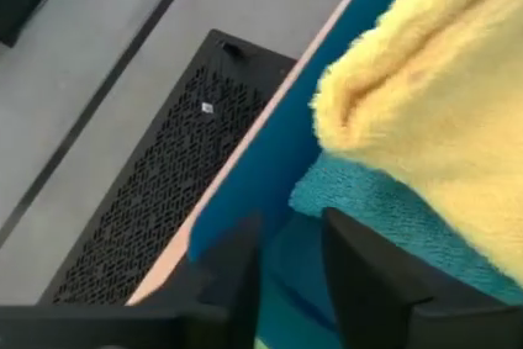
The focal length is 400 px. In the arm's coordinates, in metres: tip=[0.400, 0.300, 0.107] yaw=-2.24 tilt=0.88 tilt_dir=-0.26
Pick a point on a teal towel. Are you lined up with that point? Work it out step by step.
Teal towel: at (339, 184)
Where the gripper would land if it went straight down: (419, 311)
Gap right in the image ≈ -0.001 m
Gap up in the image ≈ 0.036 m
Image right, in the arm's axes = (cos(yaw), sin(yaw)) = (cos(-2.24), sin(-2.24)) = (-0.620, -0.784)
Image up, in the arm's axes = (-sin(yaw), cos(yaw)) = (0.784, -0.620)
Move = gap right * image right + gap up * image up = -0.001 * (-0.620, -0.784) + 0.036 * (0.784, -0.620) = (0.029, -0.022) m
Goal = tip + move = (0.400, 0.300) + (0.029, -0.022) = (0.429, 0.278) m
Distance to move = sqrt(0.029^2 + (-0.022)^2) = 0.036 m
Lined up (within 0.02 m)? 0.036 >= 0.02, so no
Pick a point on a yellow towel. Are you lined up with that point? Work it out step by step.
Yellow towel: at (479, 98)
Where the gripper would land if it went straight down: (419, 311)
Gap right in the image ≈ 0.056 m
Gap up in the image ≈ 0.043 m
Image right, in the arm's axes = (cos(yaw), sin(yaw)) = (cos(-2.24), sin(-2.24)) = (-0.620, -0.784)
Image up, in the arm's axes = (-sin(yaw), cos(yaw)) = (0.784, -0.620)
Move = gap right * image right + gap up * image up = 0.056 * (-0.620, -0.784) + 0.043 * (0.784, -0.620) = (-0.001, -0.071) m
Goal = tip + move = (0.400, 0.300) + (-0.001, -0.071) = (0.399, 0.229) m
Distance to move = sqrt((-0.001)^2 + (-0.071)^2) = 0.071 m
Lined up (within 0.02 m)? 0.071 >= 0.02, so no
